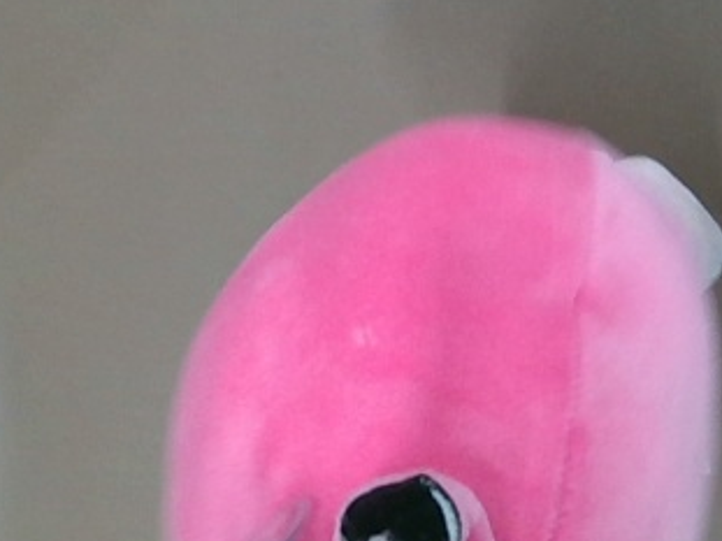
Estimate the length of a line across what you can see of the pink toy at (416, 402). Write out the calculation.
Actual size ≈ 14.3 cm
Edges: (190, 351), (711, 469)
Size in pixels = √((711 - 190)² + (469 - 351)²) = 534 px
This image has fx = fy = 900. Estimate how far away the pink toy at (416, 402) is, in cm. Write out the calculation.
Distance = focal length · actual size / size in pixels = 900 · 14.3 / 534 = 24.1 cm
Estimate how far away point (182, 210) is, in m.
0.550
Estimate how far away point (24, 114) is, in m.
0.532
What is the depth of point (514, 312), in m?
0.240
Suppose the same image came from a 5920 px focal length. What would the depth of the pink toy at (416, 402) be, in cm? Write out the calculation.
Distance = focal length · actual size / size in pixels = 5920 · 14.3 / 534 = 158.5 cm
